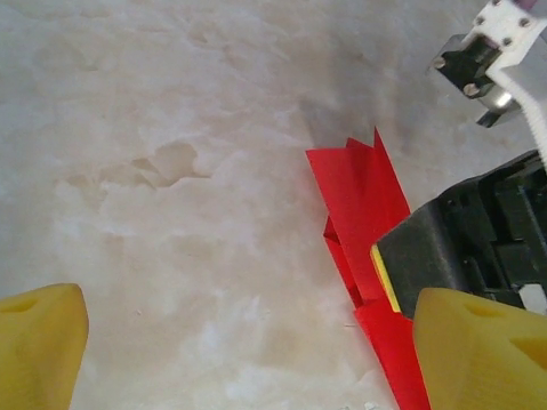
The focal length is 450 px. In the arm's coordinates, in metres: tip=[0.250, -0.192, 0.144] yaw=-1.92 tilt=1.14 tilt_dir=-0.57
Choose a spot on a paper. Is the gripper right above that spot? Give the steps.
Paper: at (360, 193)
Going straight down, the gripper lands at: (112, 391)
Offset right in the image ≈ 0.138 m
Offset up in the image ≈ 0.125 m
Image right, in the arm's axes = (cos(yaw), sin(yaw)) = (cos(-1.92), sin(-1.92)) = (-0.342, -0.940)
Image up, in the arm's axes = (-sin(yaw), cos(yaw)) = (0.940, -0.342)
Move = offset right × image right + offset up × image up = 0.138 × (-0.342, -0.940) + 0.125 × (0.940, -0.342) = (0.070, -0.172) m
Target = tip + move = (0.250, -0.192) + (0.070, -0.172) = (0.320, -0.364) m
Distance to move = √(0.070² + (-0.172)²) = 0.186 m
Lined up (within 0.02 m)? 0.186 ≥ 0.02, so no
